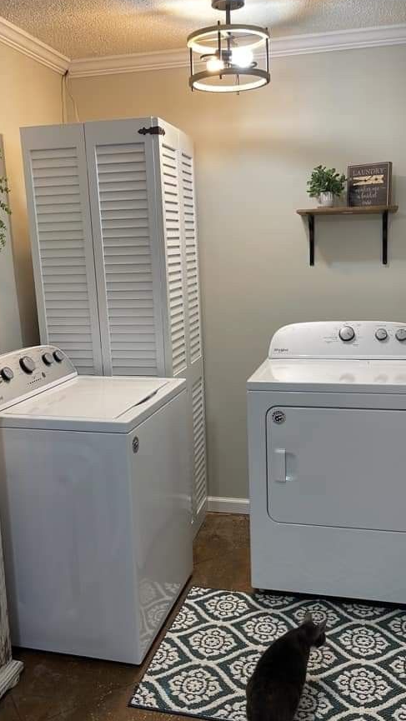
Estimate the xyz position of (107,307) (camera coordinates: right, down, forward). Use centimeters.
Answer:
(-41, -23, 271)

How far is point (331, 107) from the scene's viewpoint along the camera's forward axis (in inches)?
114

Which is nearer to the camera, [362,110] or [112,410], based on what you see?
[112,410]

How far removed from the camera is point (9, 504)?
2147 mm

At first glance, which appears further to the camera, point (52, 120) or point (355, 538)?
point (52, 120)

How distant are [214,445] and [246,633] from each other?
3.80 feet

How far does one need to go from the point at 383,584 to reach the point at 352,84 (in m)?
2.16

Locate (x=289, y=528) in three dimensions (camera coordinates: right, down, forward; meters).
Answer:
(0.34, 0.66, 2.45)

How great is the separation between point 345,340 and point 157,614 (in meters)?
1.39

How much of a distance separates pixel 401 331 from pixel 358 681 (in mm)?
1418

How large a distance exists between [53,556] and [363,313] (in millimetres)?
1787

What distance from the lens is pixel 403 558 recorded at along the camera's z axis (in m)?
2.35

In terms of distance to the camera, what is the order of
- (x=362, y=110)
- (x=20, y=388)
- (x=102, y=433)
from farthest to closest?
(x=362, y=110)
(x=20, y=388)
(x=102, y=433)

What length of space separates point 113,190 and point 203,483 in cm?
155

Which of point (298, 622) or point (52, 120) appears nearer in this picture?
point (298, 622)

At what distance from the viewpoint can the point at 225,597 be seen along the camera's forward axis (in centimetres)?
254

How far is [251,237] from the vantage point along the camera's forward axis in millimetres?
3091

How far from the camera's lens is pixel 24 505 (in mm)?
2133

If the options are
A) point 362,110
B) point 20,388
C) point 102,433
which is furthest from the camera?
point 362,110

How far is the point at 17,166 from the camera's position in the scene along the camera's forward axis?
2.74 metres

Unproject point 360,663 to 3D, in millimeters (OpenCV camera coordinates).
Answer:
(531, 1023, 2099)

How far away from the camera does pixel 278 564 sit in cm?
249

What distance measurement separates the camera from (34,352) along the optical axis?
8.29 ft
